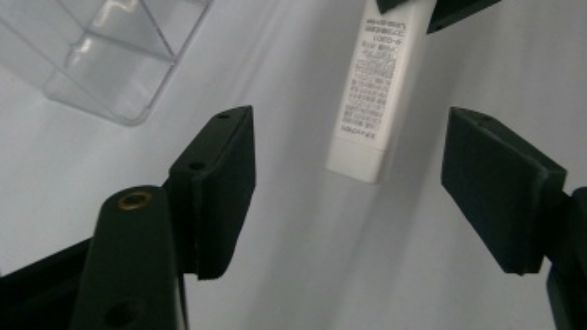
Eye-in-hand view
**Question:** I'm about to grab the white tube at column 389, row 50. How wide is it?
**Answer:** Approximately 2 cm.

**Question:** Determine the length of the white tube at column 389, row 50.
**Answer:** Estimated 6 cm.

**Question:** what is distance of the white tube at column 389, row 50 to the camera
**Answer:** The camera is 12 cm from the white tube at column 389, row 50.

